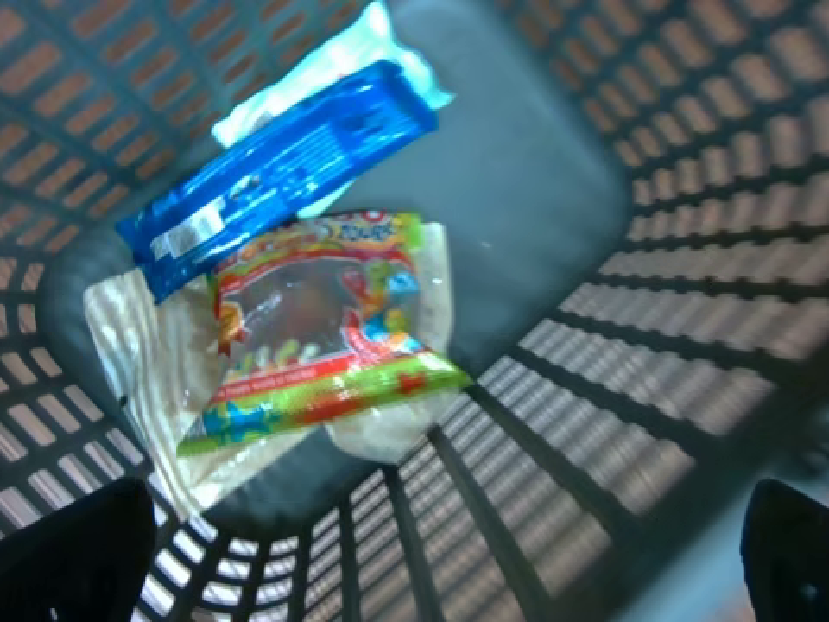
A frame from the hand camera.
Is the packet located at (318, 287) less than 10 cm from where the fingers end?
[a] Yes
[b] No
b
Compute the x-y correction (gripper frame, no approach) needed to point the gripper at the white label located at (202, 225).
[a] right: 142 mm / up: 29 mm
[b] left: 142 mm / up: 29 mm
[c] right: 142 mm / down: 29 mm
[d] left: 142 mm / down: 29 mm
d
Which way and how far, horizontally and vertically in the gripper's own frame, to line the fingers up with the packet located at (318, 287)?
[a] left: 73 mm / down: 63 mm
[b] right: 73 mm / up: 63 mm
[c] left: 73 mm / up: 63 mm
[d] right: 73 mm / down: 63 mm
a
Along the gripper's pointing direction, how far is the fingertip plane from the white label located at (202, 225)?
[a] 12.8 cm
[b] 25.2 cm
b
